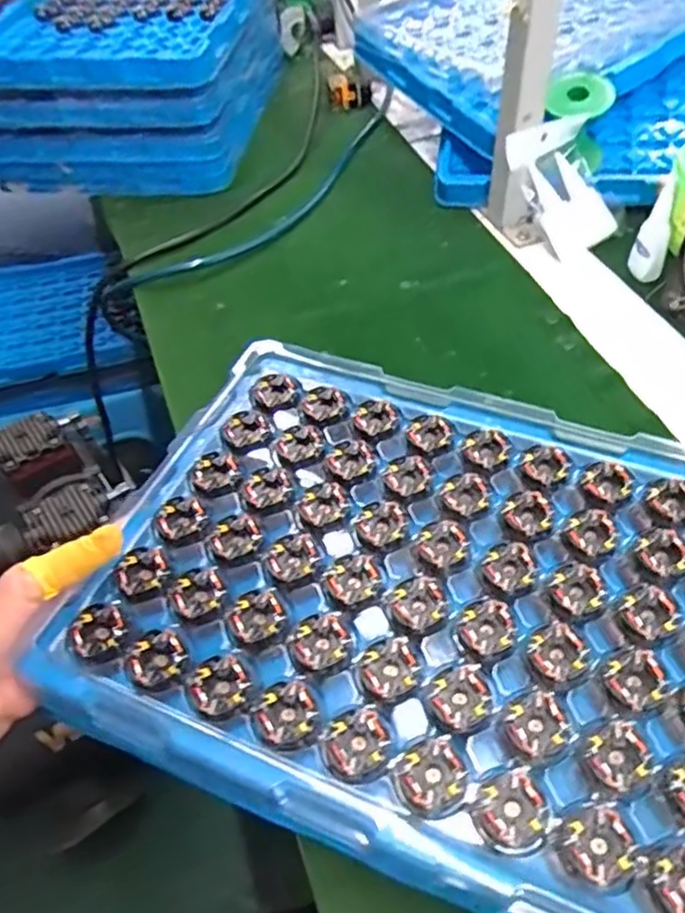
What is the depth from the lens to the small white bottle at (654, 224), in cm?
58.2
